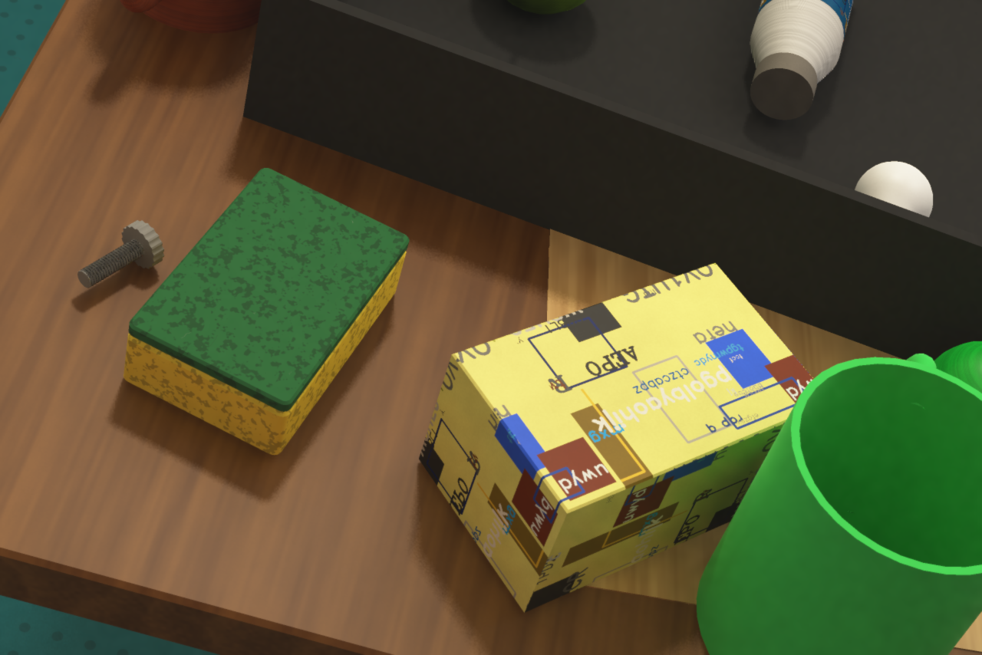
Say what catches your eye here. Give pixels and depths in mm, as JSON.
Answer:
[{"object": "bottle", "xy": [795, 52], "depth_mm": 861}, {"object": "sponge", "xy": [265, 310], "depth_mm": 689}]

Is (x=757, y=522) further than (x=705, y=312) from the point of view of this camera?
No

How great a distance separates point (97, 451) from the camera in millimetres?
671

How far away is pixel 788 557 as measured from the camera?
612mm

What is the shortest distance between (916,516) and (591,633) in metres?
0.132

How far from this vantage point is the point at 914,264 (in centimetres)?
75.7

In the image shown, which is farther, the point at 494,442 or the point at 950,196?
the point at 950,196

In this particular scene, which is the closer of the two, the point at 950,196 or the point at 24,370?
the point at 24,370

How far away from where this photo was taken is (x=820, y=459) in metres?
0.679

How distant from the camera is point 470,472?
66.7cm

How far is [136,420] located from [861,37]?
456 mm

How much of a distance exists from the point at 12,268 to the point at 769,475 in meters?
0.310

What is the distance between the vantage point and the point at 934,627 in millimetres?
608

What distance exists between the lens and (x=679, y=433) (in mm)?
651

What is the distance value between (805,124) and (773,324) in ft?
0.454

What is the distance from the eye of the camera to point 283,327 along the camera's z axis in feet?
2.249

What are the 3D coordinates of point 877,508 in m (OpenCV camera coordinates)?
(0.148, 0.069, 0.695)

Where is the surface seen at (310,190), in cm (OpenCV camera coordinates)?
(-7.3, -5.6, 73.6)
